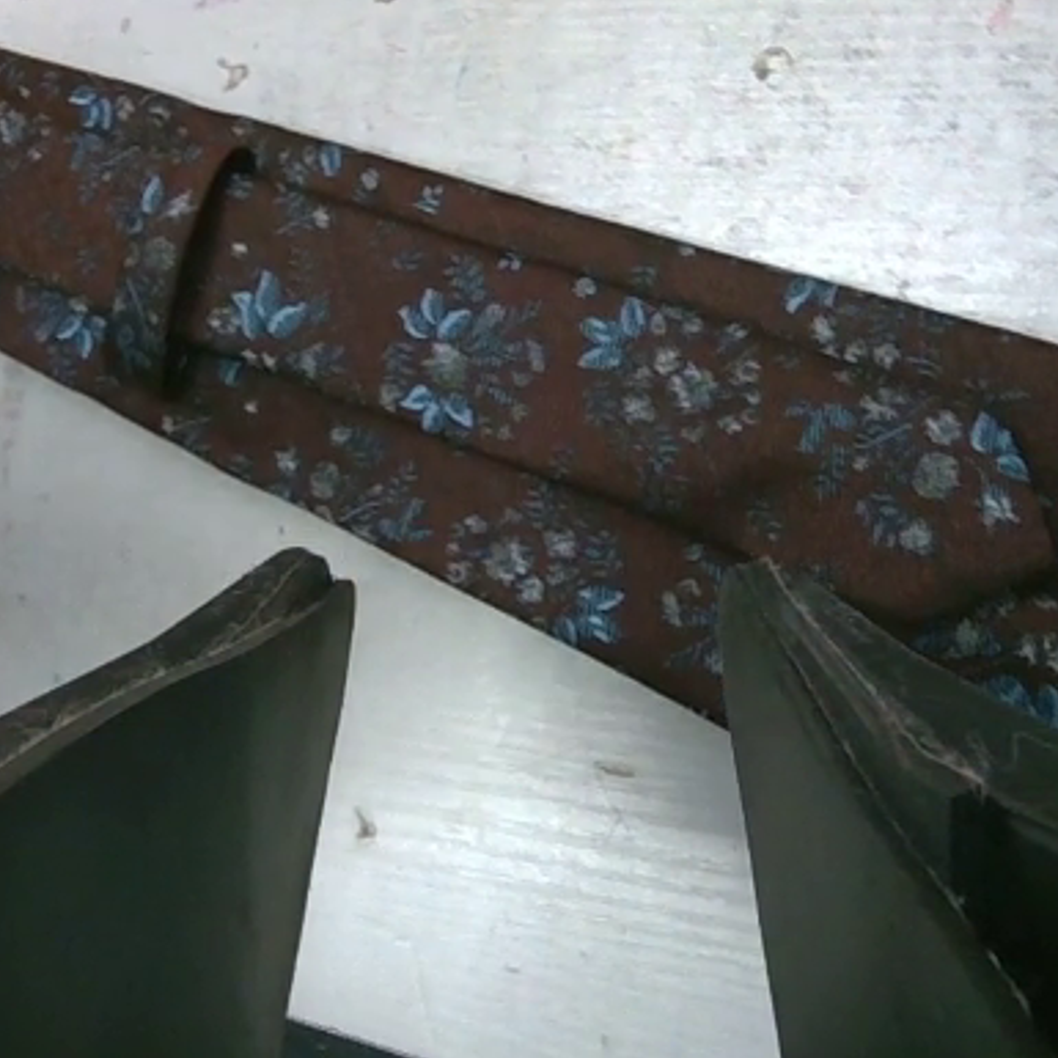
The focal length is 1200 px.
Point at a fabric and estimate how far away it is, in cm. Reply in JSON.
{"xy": [589, 410], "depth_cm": 19.1}
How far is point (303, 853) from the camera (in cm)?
12.8
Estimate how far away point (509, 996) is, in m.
0.201
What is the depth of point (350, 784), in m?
0.216
